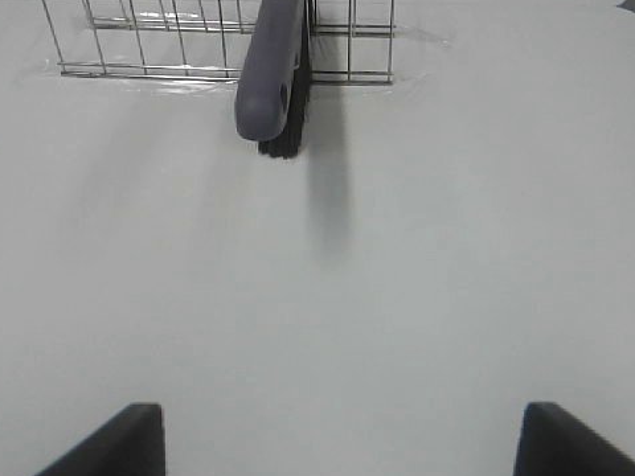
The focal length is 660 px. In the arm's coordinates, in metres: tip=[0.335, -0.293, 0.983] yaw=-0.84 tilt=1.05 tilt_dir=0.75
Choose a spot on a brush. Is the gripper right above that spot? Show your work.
Brush: pixel (273, 66)
Where the gripper would land: below the picture
Error right in the picture ≈ -0.036 m
Error up in the picture ≈ 0.283 m
Picture right, in the arm's axes = (cos(yaw), sin(yaw)) = (cos(-0.84), sin(-0.84)) = (0.667, -0.745)
Picture up, in the arm's axes = (-sin(yaw), cos(yaw)) = (0.745, 0.667)
Move = error right × picture right + error up × picture up = -0.036 × (0.667, -0.745) + 0.283 × (0.745, 0.667) = (0.187, 0.216) m
New position = tip + move = (0.335, -0.293) + (0.187, 0.216) = (0.522, -0.077) m
Distance to move = √(0.187² + 0.216²) = 0.286 m
Lined up (within 0.02 m)? 0.286 ≥ 0.02, so no
